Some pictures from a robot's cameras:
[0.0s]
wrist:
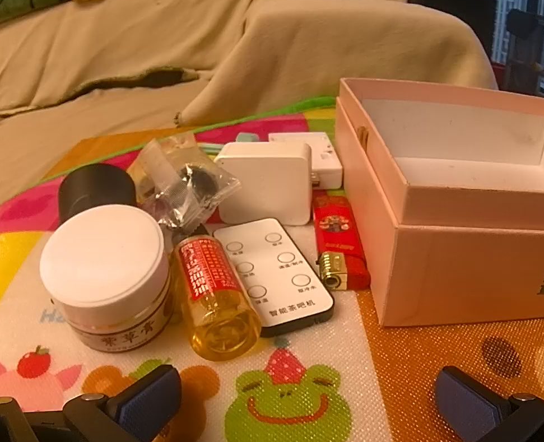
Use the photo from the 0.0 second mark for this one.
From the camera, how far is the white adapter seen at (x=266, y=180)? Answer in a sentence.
The white adapter seen at (x=266, y=180) appears at a camera distance of 237 mm.
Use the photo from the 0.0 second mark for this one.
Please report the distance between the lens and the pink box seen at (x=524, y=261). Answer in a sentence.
Along the camera's viewing axis, the pink box seen at (x=524, y=261) is 152 mm out.
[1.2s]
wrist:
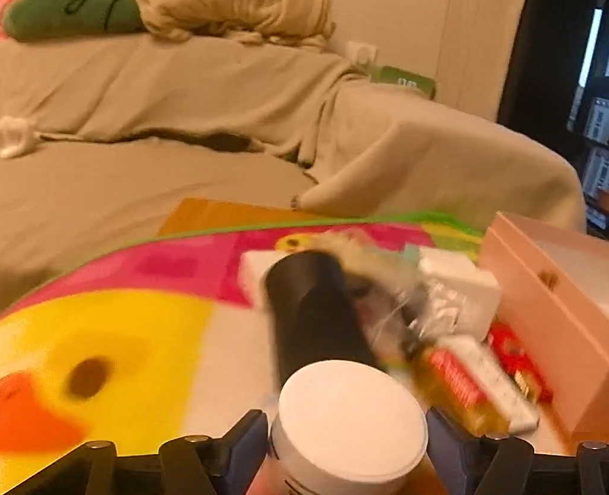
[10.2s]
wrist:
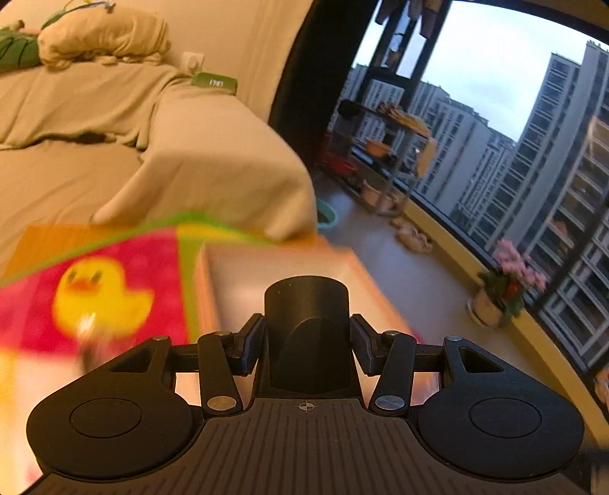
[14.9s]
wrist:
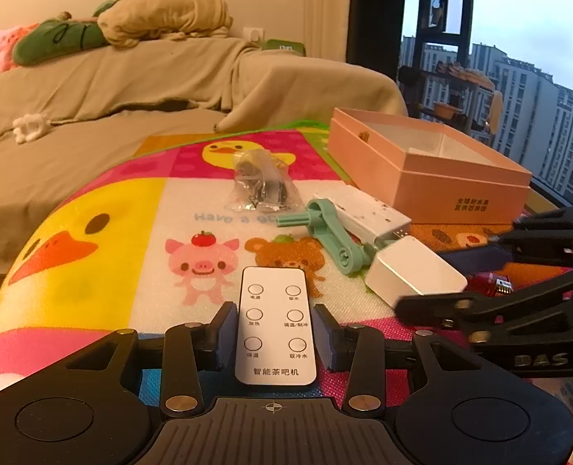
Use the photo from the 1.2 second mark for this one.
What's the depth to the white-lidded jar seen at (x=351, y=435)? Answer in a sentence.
From the look of it, the white-lidded jar seen at (x=351, y=435) is 129 mm from the camera.
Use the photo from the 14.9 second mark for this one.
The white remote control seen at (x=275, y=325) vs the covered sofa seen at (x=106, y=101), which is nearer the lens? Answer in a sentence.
Of the covered sofa seen at (x=106, y=101) and the white remote control seen at (x=275, y=325), the one nearer the lens is the white remote control.
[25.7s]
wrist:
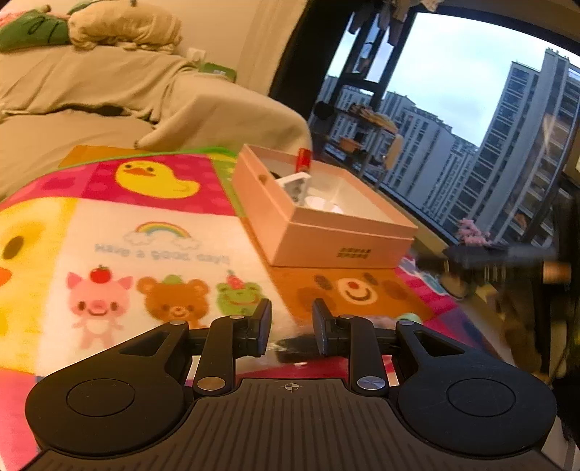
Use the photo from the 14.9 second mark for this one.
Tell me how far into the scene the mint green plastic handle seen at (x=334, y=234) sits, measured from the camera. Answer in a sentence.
In camera coordinates, the mint green plastic handle seen at (x=334, y=234) has a depth of 216 mm.
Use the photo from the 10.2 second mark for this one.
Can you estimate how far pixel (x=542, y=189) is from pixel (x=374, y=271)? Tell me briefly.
Straight-line distance, pixel (x=374, y=271) to pixel (x=542, y=189): 1473 mm.
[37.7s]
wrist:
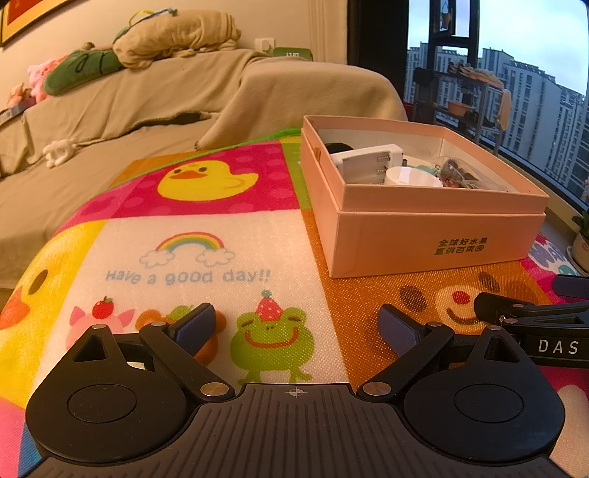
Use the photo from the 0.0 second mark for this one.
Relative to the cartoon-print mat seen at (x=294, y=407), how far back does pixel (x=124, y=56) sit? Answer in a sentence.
The camera's distance to pixel (x=124, y=56) is greater than its distance to the cartoon-print mat seen at (x=294, y=407) by 811 mm.
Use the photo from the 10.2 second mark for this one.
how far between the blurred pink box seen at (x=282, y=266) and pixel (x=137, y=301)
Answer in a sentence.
The 3D distance between the blurred pink box seen at (x=282, y=266) and pixel (x=137, y=301) comes to 175 mm.
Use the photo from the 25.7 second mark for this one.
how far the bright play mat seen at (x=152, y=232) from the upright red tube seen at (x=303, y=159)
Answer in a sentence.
The upright red tube seen at (x=303, y=159) lies at a distance from the bright play mat seen at (x=152, y=232) of about 261 mm.
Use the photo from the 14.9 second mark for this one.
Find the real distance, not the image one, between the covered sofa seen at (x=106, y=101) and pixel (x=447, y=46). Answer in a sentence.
A string stretched from the covered sofa seen at (x=106, y=101) to pixel (x=447, y=46) would measure 2865 mm.
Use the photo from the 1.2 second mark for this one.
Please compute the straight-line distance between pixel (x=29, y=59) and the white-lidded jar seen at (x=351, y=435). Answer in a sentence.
The distance separating pixel (x=29, y=59) and the white-lidded jar seen at (x=351, y=435) is roughly 1208 mm.
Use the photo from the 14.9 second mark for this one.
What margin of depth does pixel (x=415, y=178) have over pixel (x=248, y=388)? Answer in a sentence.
The offset in depth of pixel (x=415, y=178) relative to pixel (x=248, y=388) is 130 mm.
